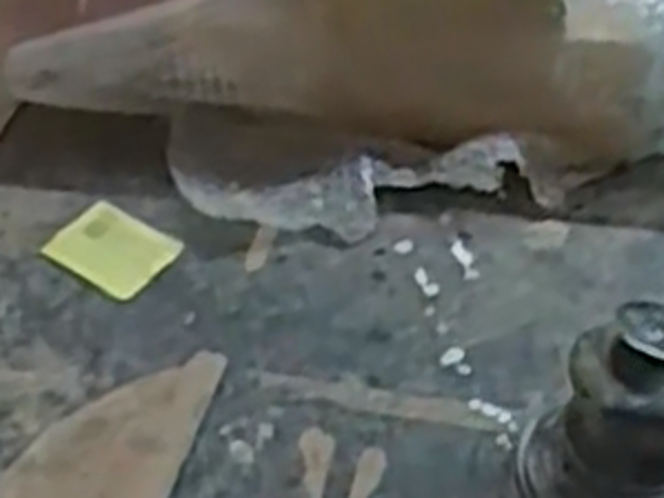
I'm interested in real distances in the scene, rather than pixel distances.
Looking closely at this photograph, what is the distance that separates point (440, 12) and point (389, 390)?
0.737 ft

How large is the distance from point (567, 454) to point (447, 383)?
0.111 m

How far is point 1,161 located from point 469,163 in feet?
1.061

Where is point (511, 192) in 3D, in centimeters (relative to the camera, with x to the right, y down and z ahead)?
(10.9, -3.4, 91.0)

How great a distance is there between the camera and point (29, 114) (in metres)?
1.014

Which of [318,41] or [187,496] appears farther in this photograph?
[318,41]

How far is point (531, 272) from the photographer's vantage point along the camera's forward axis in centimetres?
88.6

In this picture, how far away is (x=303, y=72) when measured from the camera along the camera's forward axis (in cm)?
94.9

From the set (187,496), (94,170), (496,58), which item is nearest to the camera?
(187,496)

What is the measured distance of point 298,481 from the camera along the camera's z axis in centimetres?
79.7

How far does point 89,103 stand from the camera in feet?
3.278

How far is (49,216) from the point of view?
96.7 cm

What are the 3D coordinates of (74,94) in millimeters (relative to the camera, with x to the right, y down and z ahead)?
(-168, -101, 994)

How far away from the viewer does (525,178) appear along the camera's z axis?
904 mm

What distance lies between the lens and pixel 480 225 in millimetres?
917

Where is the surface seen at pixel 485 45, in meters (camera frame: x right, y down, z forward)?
(0.091, -0.121, 0.890)

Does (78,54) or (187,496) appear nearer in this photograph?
(187,496)

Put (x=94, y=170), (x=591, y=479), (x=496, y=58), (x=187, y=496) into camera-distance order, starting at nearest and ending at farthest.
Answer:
1. (x=591, y=479)
2. (x=187, y=496)
3. (x=496, y=58)
4. (x=94, y=170)

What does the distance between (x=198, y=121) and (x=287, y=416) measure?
0.241 m

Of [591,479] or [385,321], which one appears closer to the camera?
[591,479]

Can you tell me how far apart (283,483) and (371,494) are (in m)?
0.048

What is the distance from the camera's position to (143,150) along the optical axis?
98.7cm

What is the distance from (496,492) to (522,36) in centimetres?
27.2
